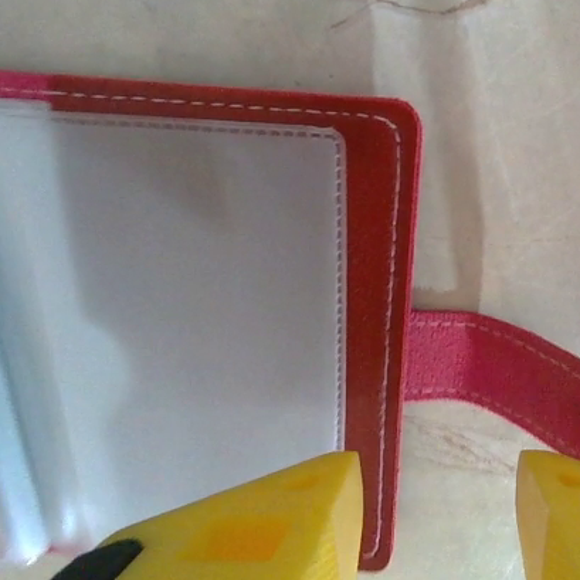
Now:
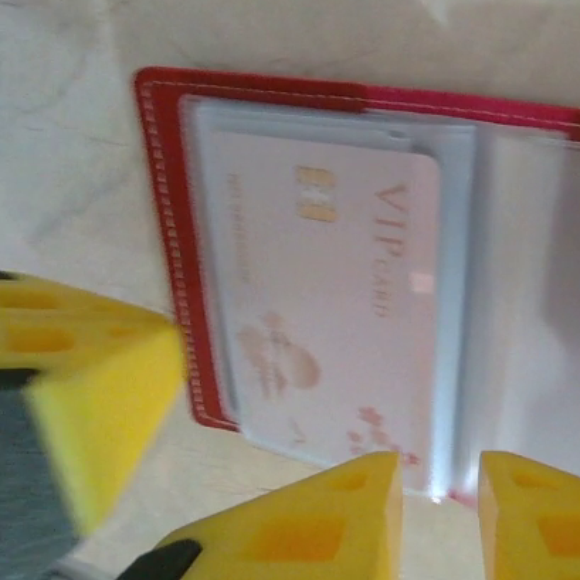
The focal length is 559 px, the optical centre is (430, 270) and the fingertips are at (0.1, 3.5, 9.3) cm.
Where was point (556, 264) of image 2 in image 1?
[80, 252]
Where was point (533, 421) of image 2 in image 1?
[119, 437]
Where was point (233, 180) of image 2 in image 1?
out of view
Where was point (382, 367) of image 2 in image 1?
out of view
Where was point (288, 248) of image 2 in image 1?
out of view
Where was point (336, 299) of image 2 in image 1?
out of view
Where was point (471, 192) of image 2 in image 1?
out of view
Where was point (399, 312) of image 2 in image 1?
out of view
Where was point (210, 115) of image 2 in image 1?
out of view
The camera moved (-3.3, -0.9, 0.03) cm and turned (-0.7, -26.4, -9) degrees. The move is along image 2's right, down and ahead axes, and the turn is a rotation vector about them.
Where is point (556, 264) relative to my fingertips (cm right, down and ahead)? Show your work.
Same point in image 1: (80, 252)
Lens distortion: small
Without the rotation = (80, 252) rotated by (0.7, 26.4, 9) degrees = (380, 220)
Parallax in x = 380 - 556 = -176 px
Pixels from centre = 380 - 430 = -50 px
Depth = (focal length * move right - pixels from centre * move ahead) / parallax = (559 * (-3.3) - (-50) * 0.03) / (-176) = (-1844.7 - (-1.5)) / (-176) = -1843.2 / (-176) = 10.5 cm
Right of the camera = (x - centre x) * depth / focal length = (556 - 430) * 10.5 / 559 = 2.4 cm
Down from the camera = (y - centre y) * depth / focal length = (264 - 270) * 10.5 / 559 = -0.1 cm
From the fingertips = (right, down, depth) - fingertips = (2.4, -0.1, 10.5) - (0.1, 3.5, 9.3) = (2.3, -3.6, 1.2) cm
Would the fingertips close on that exact spot? no
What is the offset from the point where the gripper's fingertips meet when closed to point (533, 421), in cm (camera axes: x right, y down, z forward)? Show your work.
Same point in image 1: (119, 437)
Lens distortion: small
Without the rotation = (119, 437) rotated by (0.7, 26.4, 9) degrees = (385, 383)
Parallax in x = 385 - 533 = -148 px
Pixels from centre = 385 - 430 = -45 px
Depth = (focal length * move right - pixels from centre * move ahead) / parallax = (559 * (-3.3) - (-45) * 0.03) / (-148) = (-1844.7 - (-1.35)) / (-148) = -1843.35 / (-148) = 12.5 cm
Right of the camera = (x - centre x) * depth / focal length = (533 - 430) * 12.5 / 559 = 2.3 cm
Down from the camera = (y - centre y) * depth / focal length = (421 - 270) * 12.5 / 559 = 3.4 cm
From the fingertips = (right, down, depth) - fingertips = (2.3, 3.4, 12.5) - (0.1, 3.5, 9.3) = (2.2, -0.1, 3.2) cm
Would the fingertips close on that exact spot? no
